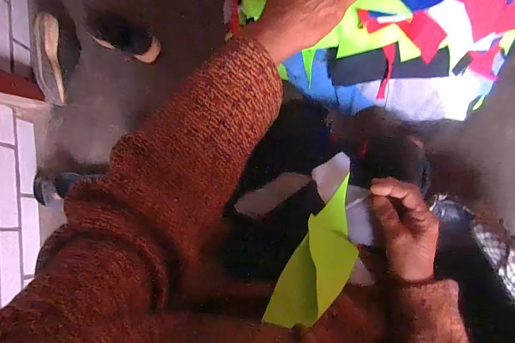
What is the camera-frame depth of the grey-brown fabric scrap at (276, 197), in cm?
41.8
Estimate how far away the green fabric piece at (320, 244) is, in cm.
34.2
